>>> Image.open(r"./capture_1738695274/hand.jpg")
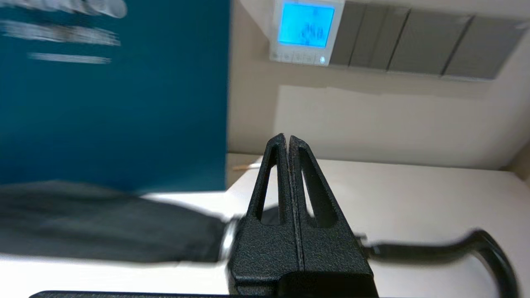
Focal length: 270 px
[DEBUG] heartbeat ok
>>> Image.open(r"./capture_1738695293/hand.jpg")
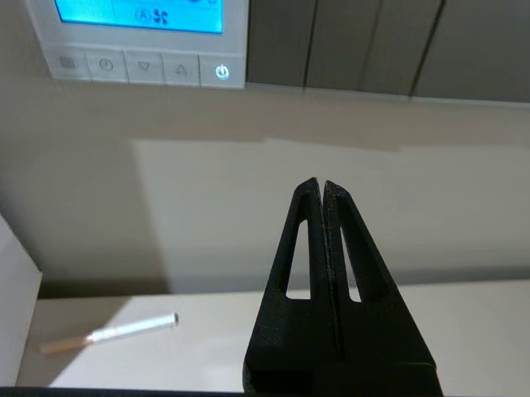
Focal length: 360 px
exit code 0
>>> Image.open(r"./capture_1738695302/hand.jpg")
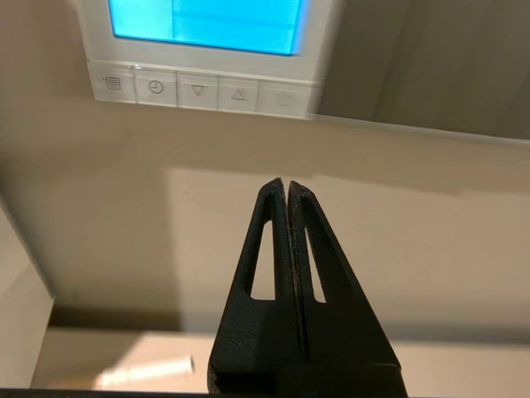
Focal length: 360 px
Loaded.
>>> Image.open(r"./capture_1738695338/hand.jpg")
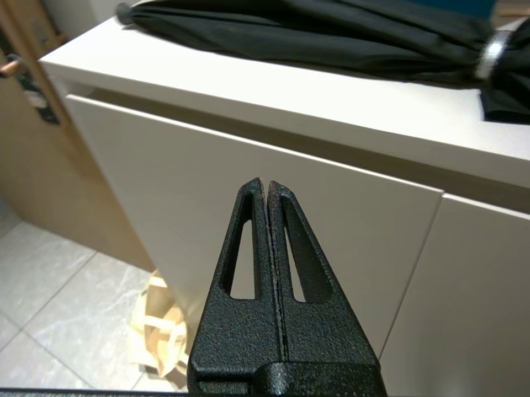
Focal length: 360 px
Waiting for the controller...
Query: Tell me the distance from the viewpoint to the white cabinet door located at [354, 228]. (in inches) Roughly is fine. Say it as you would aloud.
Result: fourteen inches
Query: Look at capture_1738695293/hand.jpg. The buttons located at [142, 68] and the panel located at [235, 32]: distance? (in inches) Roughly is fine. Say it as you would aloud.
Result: two inches
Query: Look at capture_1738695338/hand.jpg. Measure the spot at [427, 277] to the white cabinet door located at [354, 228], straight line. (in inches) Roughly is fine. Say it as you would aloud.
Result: three inches
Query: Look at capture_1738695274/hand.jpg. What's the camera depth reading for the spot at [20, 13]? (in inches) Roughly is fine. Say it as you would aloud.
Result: nine inches
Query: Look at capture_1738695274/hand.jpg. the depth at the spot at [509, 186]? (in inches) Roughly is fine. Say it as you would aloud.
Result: nineteen inches
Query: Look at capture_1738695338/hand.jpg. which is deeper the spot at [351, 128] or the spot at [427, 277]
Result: the spot at [427, 277]
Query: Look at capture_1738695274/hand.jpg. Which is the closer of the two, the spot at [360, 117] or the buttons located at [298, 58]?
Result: the buttons located at [298, 58]
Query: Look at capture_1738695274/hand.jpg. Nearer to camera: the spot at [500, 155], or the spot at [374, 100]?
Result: the spot at [374, 100]
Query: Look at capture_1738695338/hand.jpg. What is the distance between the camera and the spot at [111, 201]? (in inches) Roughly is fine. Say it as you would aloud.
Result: thirty-five inches
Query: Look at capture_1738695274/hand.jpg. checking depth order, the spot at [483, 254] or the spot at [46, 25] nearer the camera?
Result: the spot at [46, 25]
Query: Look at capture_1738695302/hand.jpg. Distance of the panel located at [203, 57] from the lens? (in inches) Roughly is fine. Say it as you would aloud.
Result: five inches
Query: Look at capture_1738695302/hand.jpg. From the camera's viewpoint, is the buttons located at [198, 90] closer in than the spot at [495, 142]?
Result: yes
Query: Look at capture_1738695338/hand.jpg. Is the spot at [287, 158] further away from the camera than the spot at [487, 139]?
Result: yes
